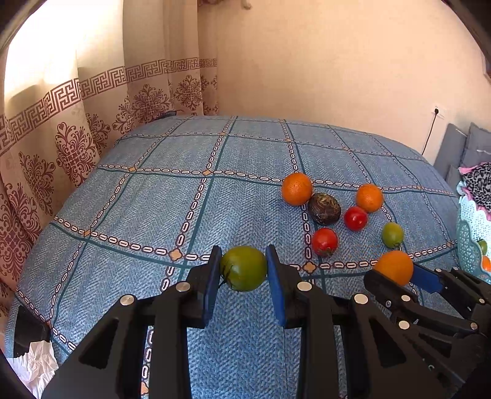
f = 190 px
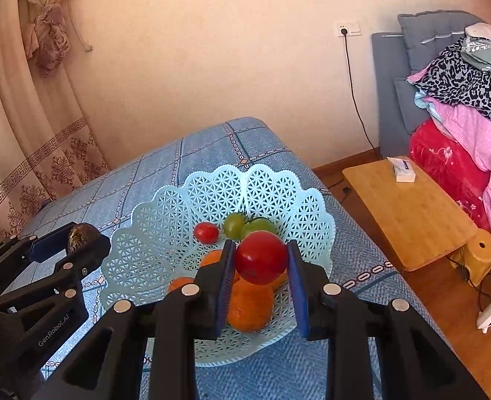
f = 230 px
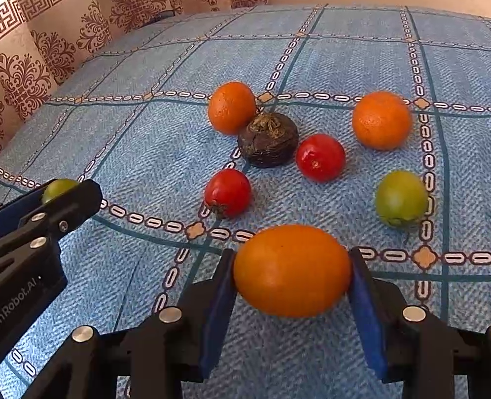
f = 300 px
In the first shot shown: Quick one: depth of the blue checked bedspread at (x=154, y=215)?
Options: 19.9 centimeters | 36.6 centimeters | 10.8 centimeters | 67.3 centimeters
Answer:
19.9 centimeters
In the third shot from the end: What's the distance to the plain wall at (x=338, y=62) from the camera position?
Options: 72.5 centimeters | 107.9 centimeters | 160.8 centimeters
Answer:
72.5 centimeters
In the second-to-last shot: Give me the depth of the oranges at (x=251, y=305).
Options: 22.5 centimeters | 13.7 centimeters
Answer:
13.7 centimeters
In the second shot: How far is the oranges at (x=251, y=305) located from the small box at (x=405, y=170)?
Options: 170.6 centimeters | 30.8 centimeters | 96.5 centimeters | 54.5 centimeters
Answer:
96.5 centimeters
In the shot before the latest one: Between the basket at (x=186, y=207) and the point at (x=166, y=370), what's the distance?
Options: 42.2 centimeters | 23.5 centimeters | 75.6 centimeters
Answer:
23.5 centimeters
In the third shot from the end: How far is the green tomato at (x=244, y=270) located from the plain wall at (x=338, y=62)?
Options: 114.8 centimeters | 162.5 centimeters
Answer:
114.8 centimeters
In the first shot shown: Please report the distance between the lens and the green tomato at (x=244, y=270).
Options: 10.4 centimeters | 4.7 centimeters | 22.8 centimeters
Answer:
10.4 centimeters
